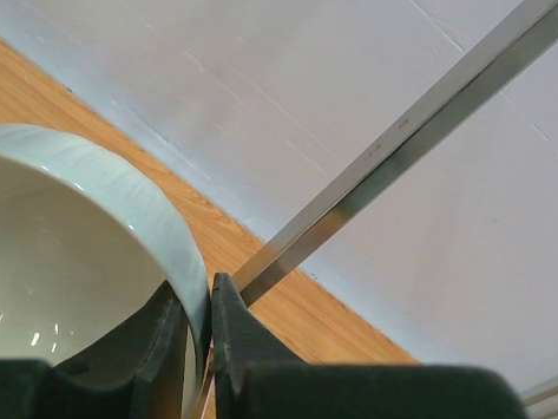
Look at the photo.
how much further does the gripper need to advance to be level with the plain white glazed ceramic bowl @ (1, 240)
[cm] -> 1.0 cm
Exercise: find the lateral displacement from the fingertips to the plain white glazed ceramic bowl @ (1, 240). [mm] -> 65 mm left
